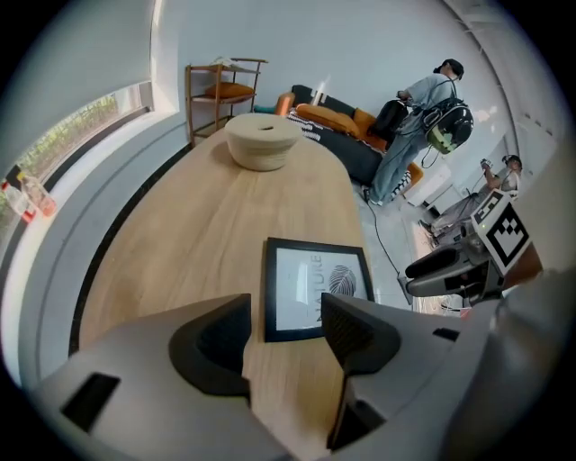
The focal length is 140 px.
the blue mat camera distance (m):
No blue mat in view.
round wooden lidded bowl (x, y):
262,140
